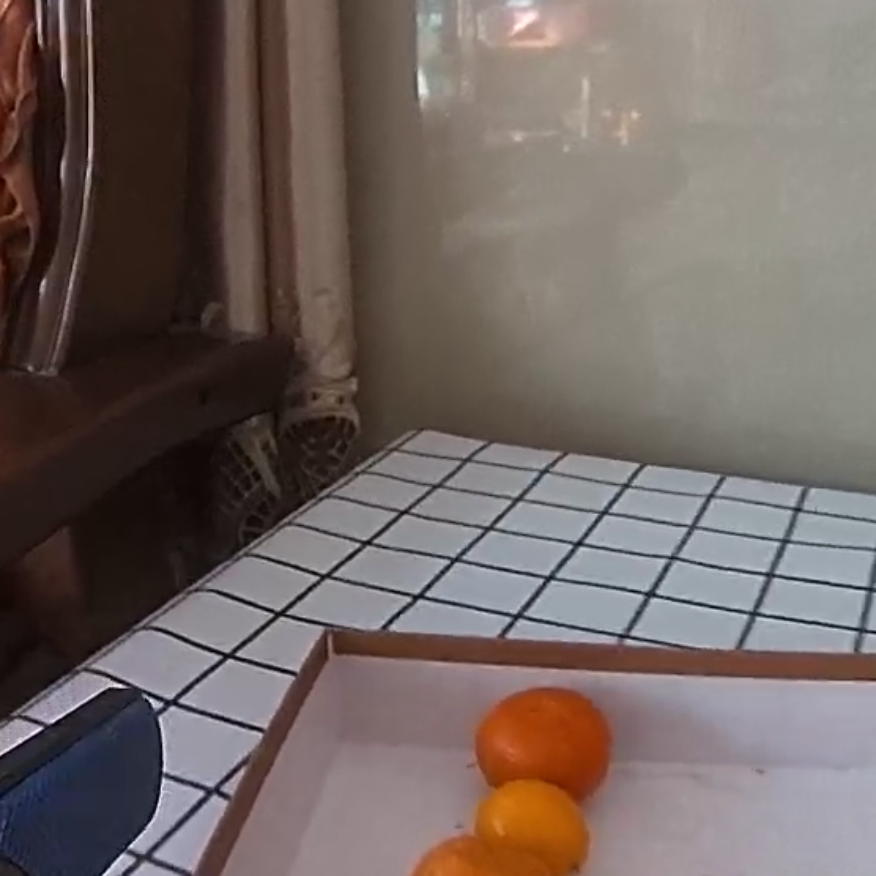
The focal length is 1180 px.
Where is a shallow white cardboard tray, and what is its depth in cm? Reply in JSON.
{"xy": [766, 826], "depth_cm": 35.9}
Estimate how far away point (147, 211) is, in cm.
63.6
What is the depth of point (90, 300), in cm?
60.0
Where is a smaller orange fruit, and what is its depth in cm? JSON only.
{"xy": [538, 818], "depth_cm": 32.5}
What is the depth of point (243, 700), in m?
0.432
